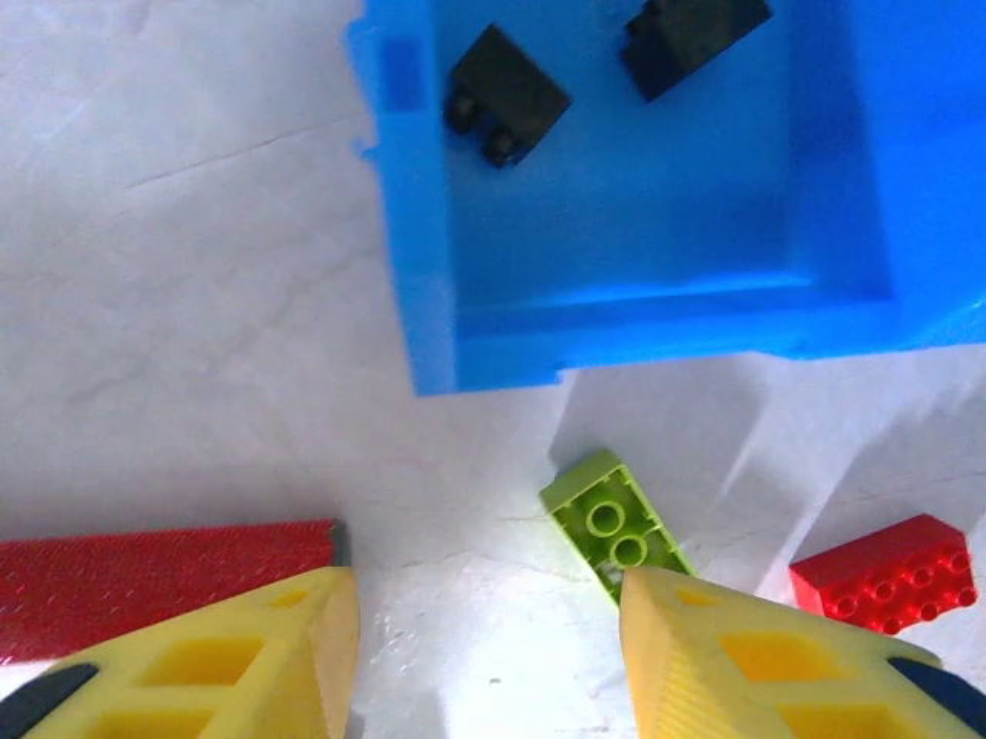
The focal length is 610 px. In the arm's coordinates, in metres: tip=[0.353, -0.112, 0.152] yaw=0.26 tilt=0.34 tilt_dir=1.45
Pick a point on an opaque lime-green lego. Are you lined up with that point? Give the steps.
Opaque lime-green lego: at (615, 524)
Where the gripper would land: (440, 418)
Error right in the picture ≈ 0.061 m
Error up in the picture ≈ -0.037 m
Picture right, in the arm's axes = (cos(yaw), sin(yaw)) = (cos(0.26), sin(0.26)) = (0.966, 0.257)
Picture up, in the arm's axes = (-sin(yaw), cos(yaw)) = (-0.257, 0.966)
Move = error right × picture right + error up × picture up = 0.061 × (0.966, 0.257) + (-0.037) × (-0.257, 0.966) = (0.068, -0.020) m
New position = tip + move = (0.353, -0.112) + (0.068, -0.020) = (0.421, -0.132) m
Distance to move = √(0.068² + (-0.020)²) = 0.071 m
Lined up (within 0.02 m)? 0.071 ≥ 0.02, so no
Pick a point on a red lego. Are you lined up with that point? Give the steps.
Red lego: at (885, 575)
Where the gripper would land: (440, 418)
Error right in the picture ≈ 0.170 m
Error up in the picture ≈ -0.065 m
Picture right, in the arm's axes = (cos(yaw), sin(yaw)) = (cos(0.26), sin(0.26)) = (0.966, 0.257)
Picture up, in the arm's axes = (-sin(yaw), cos(yaw)) = (-0.257, 0.966)
Move = error right × picture right + error up × picture up = 0.170 × (0.966, 0.257) + (-0.065) × (-0.257, 0.966) = (0.181, -0.019) m
New position = tip + move = (0.353, -0.112) + (0.181, -0.019) = (0.534, -0.131) m
Distance to move = √(0.181² + (-0.019)²) = 0.182 m
Lined up (within 0.02 m)? 0.182 ≥ 0.02, so no
